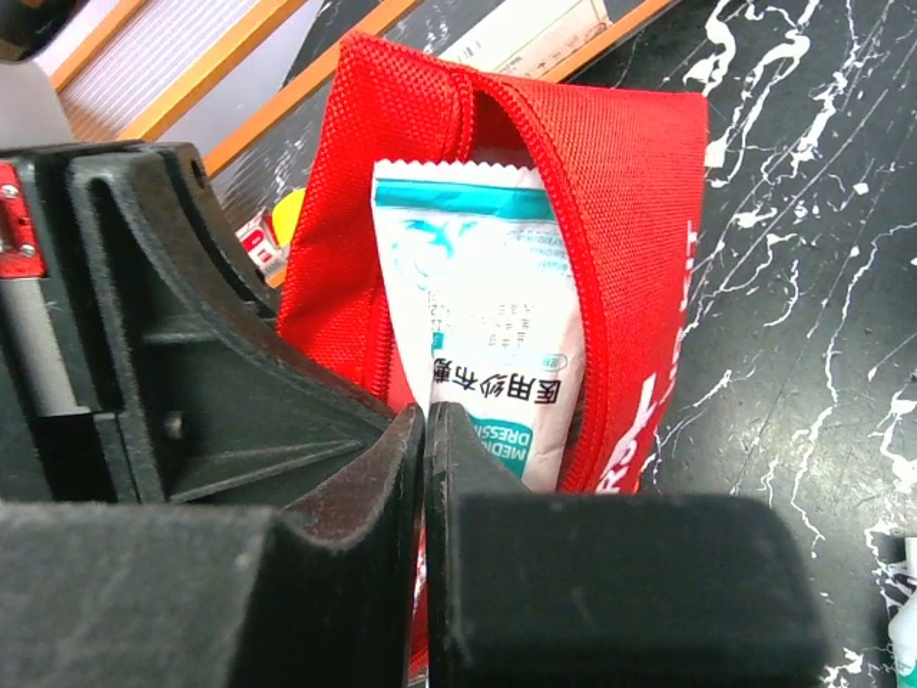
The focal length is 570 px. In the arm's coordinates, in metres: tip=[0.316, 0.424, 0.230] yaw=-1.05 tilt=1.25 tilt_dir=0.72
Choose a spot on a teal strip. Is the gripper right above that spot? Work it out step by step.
Teal strip: at (473, 199)
Going straight down, the gripper lands at: (618, 474)
Offset right in the picture ≈ 0.033 m (as if seen from straight overhead; perspective puts the point's pixel left of the landing spot)
Offset up in the picture ≈ 0.034 m
Picture right, in the arm's axes = (cos(yaw), sin(yaw)) = (cos(-1.05), sin(-1.05)) = (0.498, -0.867)
Picture up, in the arm's axes = (-sin(yaw), cos(yaw)) = (0.867, 0.498)
Move = offset right * picture right + offset up * picture up = 0.033 * (0.498, -0.867) + 0.034 * (0.867, 0.498) = (0.046, -0.012) m
Goal = tip + move = (0.316, 0.424) + (0.046, -0.012) = (0.362, 0.412) m
Distance to move = sqrt(0.046^2 + (-0.012)^2) = 0.048 m
Lined up (within 0.02 m)? 0.048 >= 0.02, so no
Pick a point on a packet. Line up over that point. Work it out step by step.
Packet: at (473, 254)
Going straight down, the gripper lands at: (618, 474)
Offset right in the picture ≈ 0.029 m (as if seen from straight overhead; perspective puts the point's pixel left of the landing spot)
Offset up in the picture ≈ 0.026 m
Picture right, in the arm's axes = (cos(yaw), sin(yaw)) = (cos(-1.05), sin(-1.05)) = (0.498, -0.867)
Picture up, in the arm's axes = (-sin(yaw), cos(yaw)) = (0.867, 0.498)
Move = offset right * picture right + offset up * picture up = 0.029 * (0.498, -0.867) + 0.026 * (0.867, 0.498) = (0.037, -0.012) m
Goal = tip + move = (0.316, 0.424) + (0.037, -0.012) = (0.353, 0.412) m
Distance to move = sqrt(0.037^2 + (-0.012)^2) = 0.039 m
Lined up before the move (within 0.02 m)? 0.039 >= 0.02, so no
